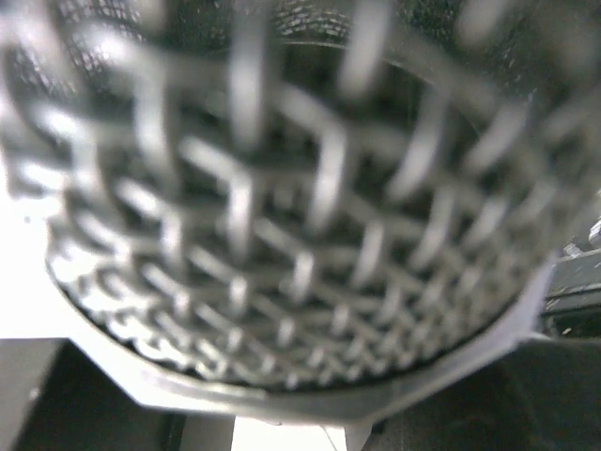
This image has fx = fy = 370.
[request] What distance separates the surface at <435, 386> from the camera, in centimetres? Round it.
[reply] 3 cm
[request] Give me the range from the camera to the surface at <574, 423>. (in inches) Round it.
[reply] 1 in
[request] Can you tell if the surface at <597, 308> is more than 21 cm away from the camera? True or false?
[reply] true
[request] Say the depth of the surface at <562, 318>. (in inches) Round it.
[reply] 13 in
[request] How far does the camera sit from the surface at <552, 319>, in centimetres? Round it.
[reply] 33 cm
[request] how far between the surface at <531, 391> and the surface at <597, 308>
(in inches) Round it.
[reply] 15 in
